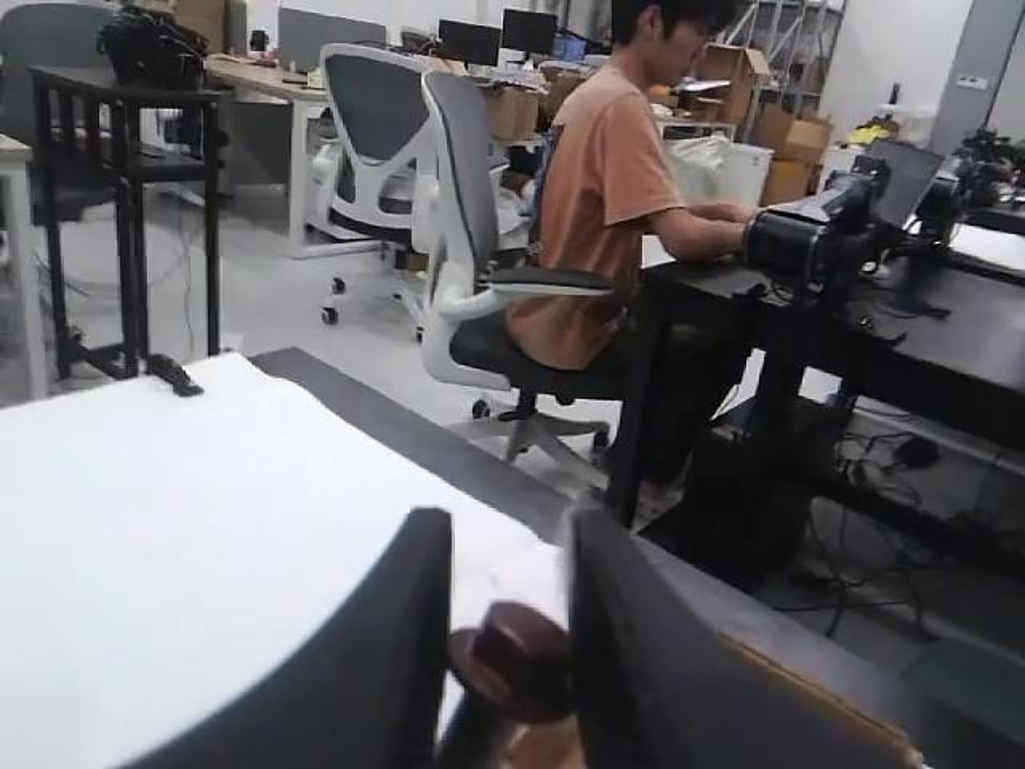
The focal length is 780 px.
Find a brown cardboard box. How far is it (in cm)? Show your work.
Position in the image: (791, 136)
Edge pixels: (756, 125), (825, 147)
Span in the image = √((825 - 756)² + (147 - 125)²) = 72 px
Physical span ≈ 48.8 cm
Distance from the camera = focal length · physical span / span in the image = 780 · 48.8 / 72 = 528.7 cm
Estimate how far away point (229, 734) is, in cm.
6.3
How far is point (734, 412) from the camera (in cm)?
177.4
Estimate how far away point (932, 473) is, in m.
2.357
